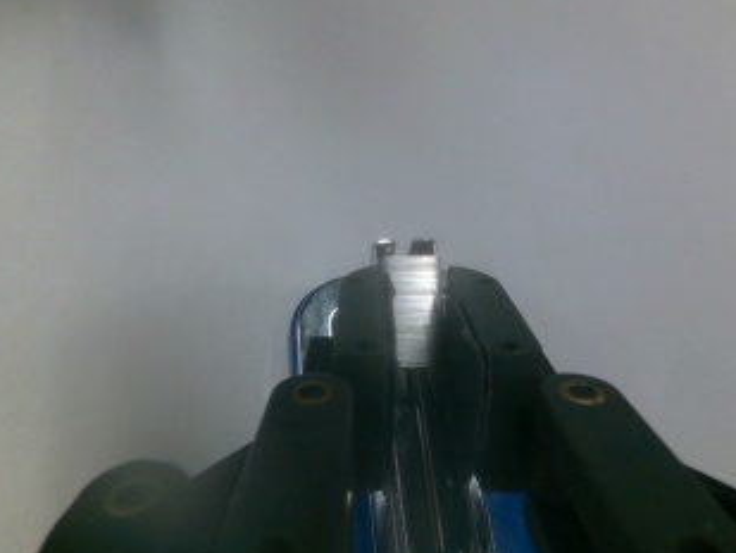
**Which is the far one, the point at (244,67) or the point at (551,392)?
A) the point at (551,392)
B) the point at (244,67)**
B)

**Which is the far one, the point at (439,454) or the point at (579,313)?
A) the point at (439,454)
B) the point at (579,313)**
B)

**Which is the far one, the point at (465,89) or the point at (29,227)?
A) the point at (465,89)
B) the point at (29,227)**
A)

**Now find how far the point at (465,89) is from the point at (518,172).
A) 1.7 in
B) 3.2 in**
A)

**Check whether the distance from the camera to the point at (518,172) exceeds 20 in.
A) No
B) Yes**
A)

